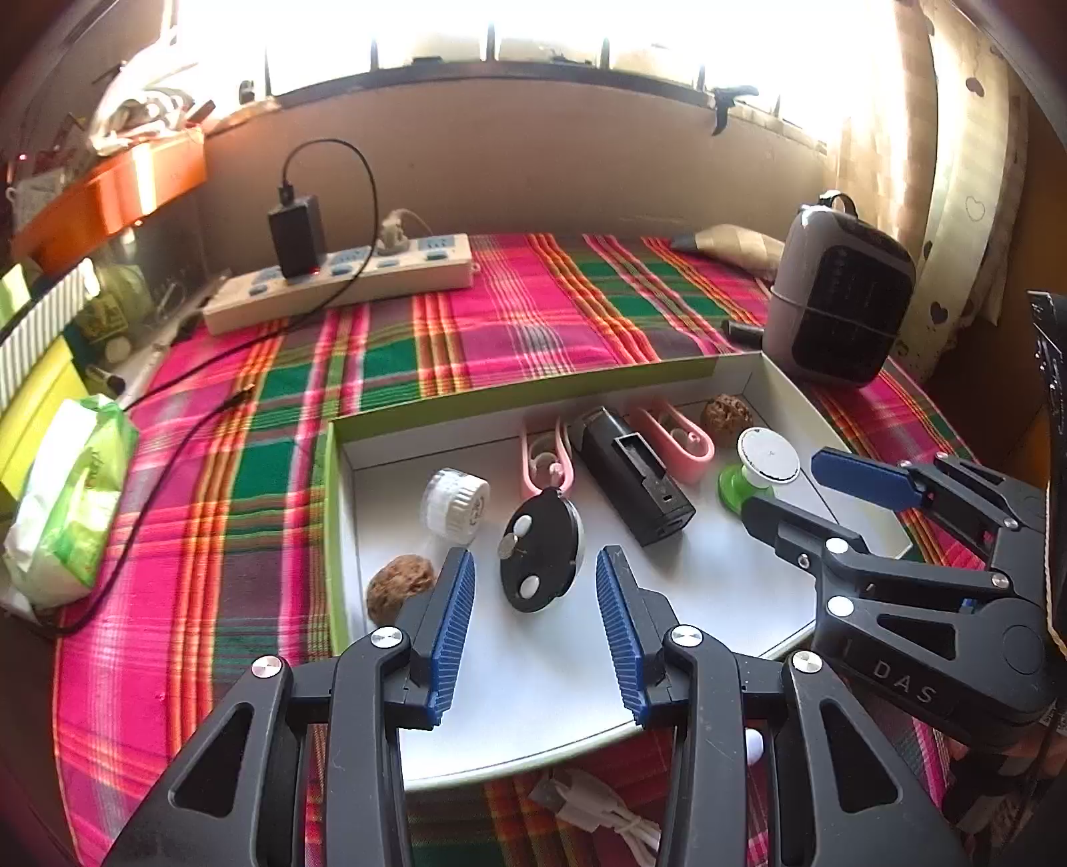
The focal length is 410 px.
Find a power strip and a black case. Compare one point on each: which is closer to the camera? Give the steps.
Power strip: at (341, 281), depth ≈ 28.7 cm
Black case: at (631, 477), depth ≈ 16.9 cm
Depths: 16.9 < 28.7
Closer: black case
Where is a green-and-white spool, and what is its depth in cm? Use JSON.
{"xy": [757, 467], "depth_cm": 16.0}
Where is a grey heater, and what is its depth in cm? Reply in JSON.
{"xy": [837, 301], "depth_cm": 20.7}
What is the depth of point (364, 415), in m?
0.17
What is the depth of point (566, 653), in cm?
13.9
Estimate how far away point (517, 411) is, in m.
0.19
